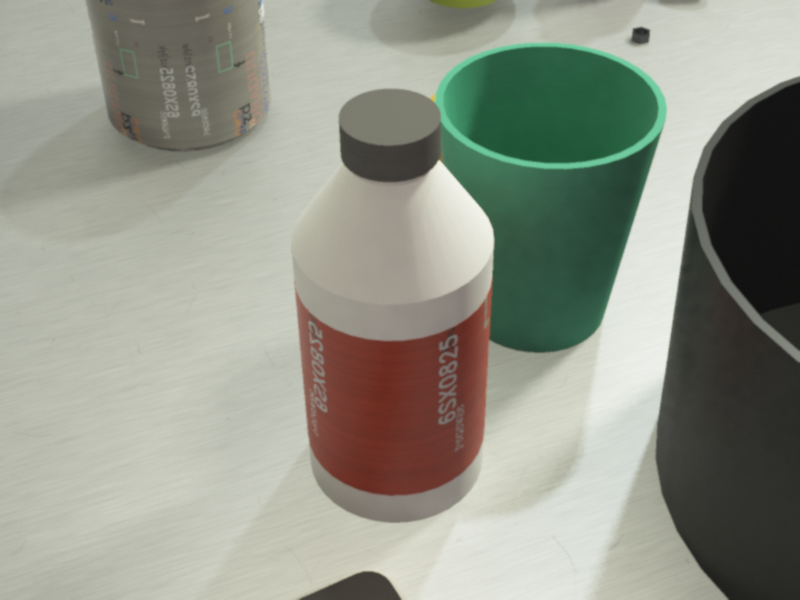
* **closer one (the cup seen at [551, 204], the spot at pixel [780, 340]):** The spot at pixel [780, 340].
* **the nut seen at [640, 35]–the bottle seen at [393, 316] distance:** 0.365 m.
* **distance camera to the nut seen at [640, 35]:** 0.678 m.
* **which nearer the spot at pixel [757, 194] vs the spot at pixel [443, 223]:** The spot at pixel [443, 223].
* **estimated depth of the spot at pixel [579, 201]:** 0.438 m.
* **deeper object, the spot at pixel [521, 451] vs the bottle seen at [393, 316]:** The spot at pixel [521, 451].
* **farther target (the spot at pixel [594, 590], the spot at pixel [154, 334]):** The spot at pixel [154, 334].
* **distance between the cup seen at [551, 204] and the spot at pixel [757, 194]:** 0.082 m.
